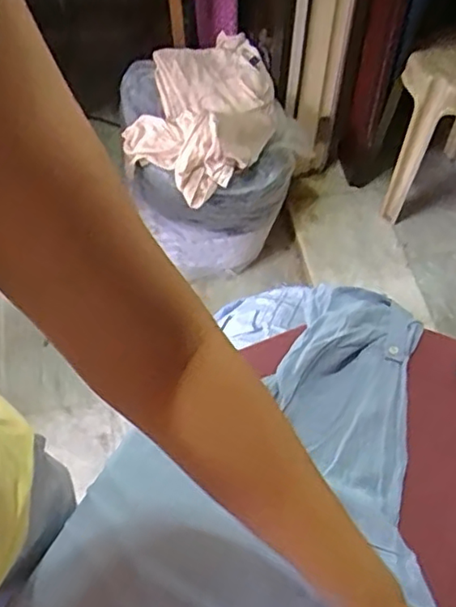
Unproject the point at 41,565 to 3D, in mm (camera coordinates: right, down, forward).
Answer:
(-164, 230, 516)

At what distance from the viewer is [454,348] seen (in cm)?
62.4

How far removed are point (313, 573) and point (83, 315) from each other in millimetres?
223

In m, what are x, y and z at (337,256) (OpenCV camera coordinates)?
(0.316, -0.131, 1.750)

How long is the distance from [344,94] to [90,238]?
5.549 feet

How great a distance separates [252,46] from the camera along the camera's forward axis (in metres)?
1.713

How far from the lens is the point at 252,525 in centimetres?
39.0

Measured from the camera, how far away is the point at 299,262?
1810 millimetres

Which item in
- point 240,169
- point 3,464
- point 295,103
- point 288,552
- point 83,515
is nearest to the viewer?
point 288,552

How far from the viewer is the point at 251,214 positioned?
159.8 centimetres

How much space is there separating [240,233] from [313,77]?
47.7 centimetres

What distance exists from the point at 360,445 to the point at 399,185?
139.3 cm

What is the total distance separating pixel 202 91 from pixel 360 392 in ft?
4.006

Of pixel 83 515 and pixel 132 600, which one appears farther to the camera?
pixel 83 515

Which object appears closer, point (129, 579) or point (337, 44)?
point (129, 579)

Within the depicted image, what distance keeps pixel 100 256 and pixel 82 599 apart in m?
0.331

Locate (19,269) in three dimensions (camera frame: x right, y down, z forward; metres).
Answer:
(-0.103, -0.016, 0.305)

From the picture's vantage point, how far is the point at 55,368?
62.64 inches

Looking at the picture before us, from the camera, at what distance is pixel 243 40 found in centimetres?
174.2

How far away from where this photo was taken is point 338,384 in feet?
1.989

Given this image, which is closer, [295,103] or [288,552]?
[288,552]

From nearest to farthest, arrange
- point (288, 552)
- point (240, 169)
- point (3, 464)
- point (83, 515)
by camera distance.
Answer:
point (288, 552), point (3, 464), point (83, 515), point (240, 169)

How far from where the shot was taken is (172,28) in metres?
1.906
